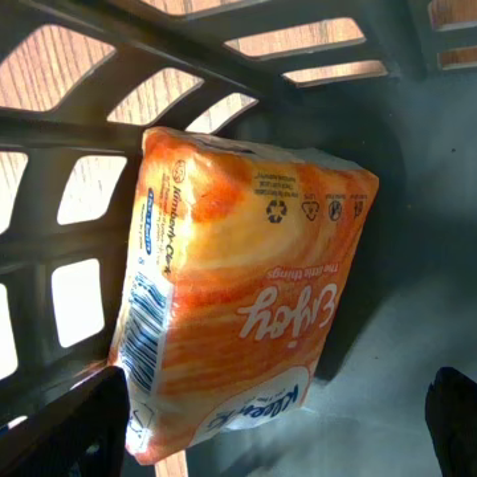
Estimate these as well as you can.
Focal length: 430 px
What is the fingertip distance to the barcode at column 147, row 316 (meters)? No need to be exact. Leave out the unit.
0.03
